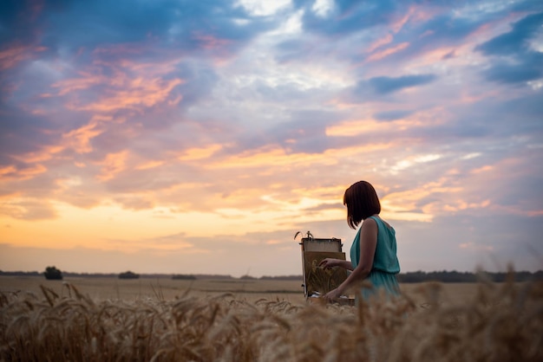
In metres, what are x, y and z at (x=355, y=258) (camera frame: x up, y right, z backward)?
(-0.91, 0.98, -5.78)

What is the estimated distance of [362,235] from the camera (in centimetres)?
530

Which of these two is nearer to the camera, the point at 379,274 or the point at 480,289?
the point at 480,289

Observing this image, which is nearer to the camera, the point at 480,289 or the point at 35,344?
the point at 480,289

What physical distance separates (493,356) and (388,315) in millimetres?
541

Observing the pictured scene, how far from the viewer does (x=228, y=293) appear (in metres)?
3.14

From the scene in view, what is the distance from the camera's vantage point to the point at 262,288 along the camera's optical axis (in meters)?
37.6

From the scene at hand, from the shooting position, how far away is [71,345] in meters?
3.62

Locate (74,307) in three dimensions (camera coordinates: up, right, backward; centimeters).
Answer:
(-89, -139, -346)

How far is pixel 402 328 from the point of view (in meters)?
2.10

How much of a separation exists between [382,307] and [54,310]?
2.34 m

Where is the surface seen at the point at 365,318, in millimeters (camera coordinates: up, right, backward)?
(-702, 480, -2510)

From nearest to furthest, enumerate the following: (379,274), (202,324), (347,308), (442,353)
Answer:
(442,353), (202,324), (347,308), (379,274)

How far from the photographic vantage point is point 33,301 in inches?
155

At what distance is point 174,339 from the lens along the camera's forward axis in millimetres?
2975

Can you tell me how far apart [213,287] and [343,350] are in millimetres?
31324

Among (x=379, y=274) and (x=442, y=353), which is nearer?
(x=442, y=353)

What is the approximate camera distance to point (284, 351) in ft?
7.02

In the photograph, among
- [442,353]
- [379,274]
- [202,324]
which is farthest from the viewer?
[379,274]

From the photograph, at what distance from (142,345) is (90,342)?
0.38 metres

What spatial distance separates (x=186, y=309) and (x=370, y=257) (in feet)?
8.93

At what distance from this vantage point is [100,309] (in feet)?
11.0

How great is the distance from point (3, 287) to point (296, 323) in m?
3.27
